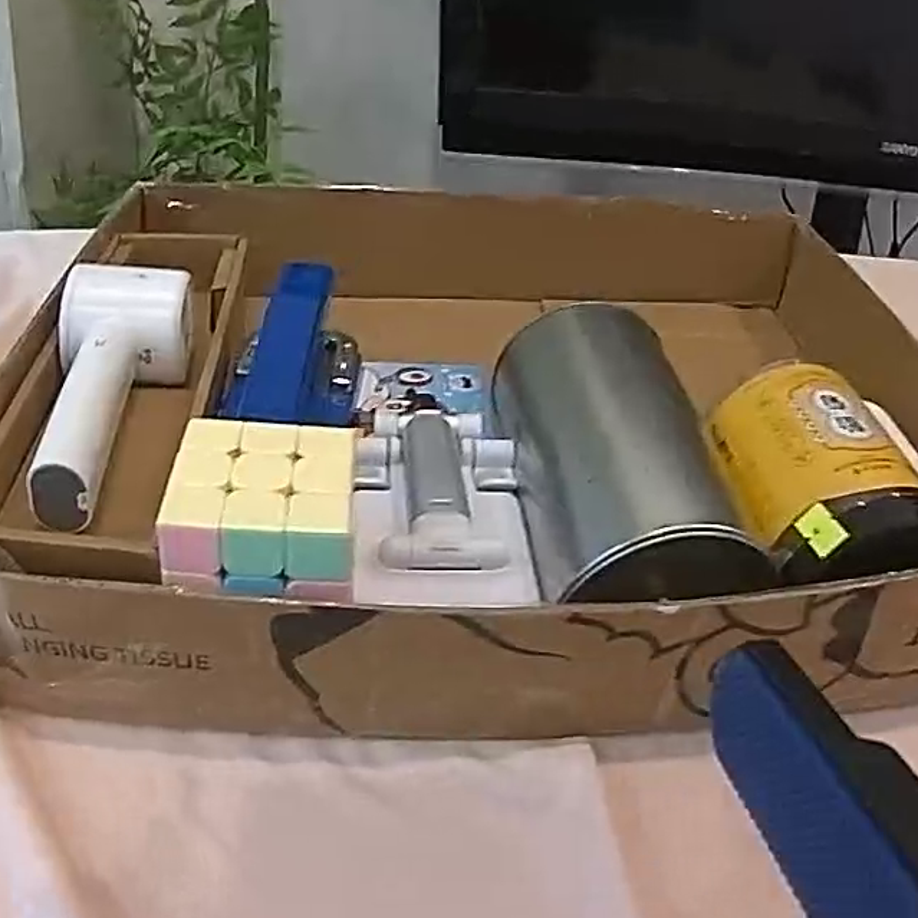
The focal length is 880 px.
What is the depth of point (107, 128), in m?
1.090
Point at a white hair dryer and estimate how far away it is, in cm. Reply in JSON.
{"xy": [119, 321], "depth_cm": 38.4}
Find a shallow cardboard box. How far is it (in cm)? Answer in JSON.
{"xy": [72, 625], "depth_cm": 26.8}
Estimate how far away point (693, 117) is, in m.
0.915
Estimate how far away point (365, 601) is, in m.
0.297
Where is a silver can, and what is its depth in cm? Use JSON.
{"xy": [615, 483], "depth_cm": 29.7}
